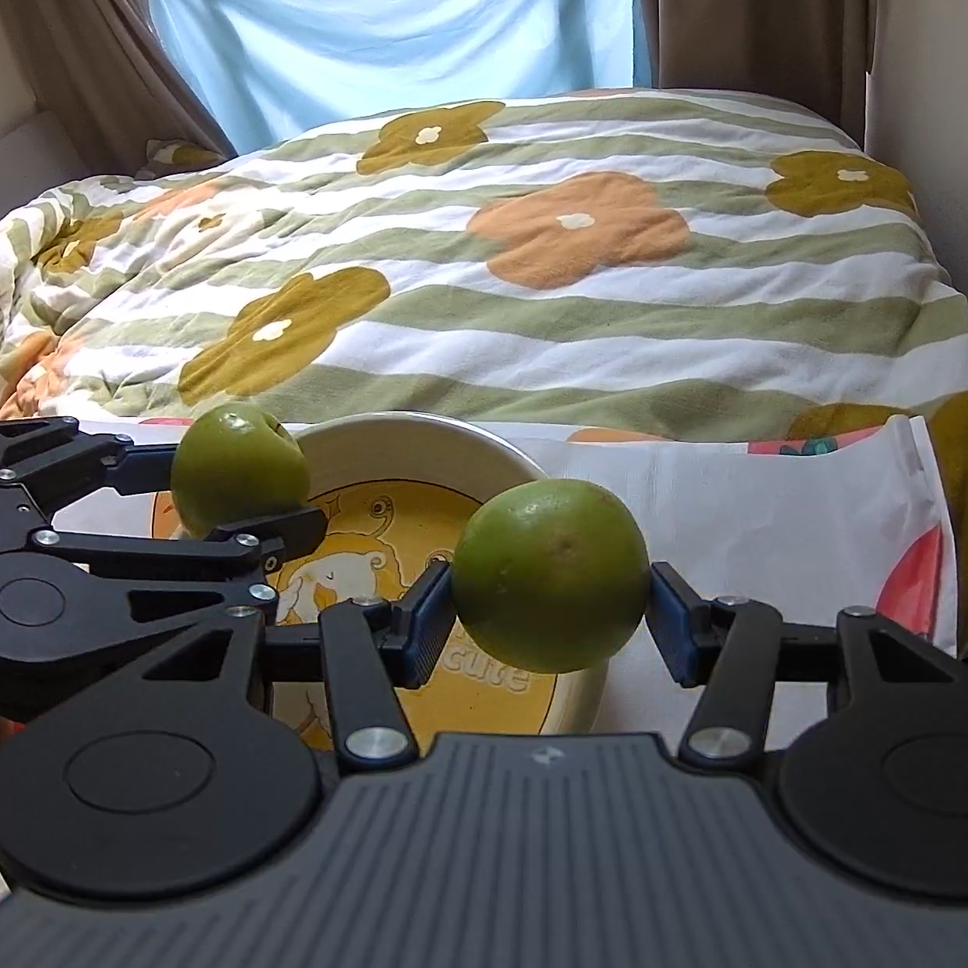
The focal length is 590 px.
**is the green citrus thinner than 9 cm across**
Yes

**Which one's nearer, the green citrus or the white cloth?**
green citrus

**how far away is the apple from the camera in this shot
Use cm.**
17.9

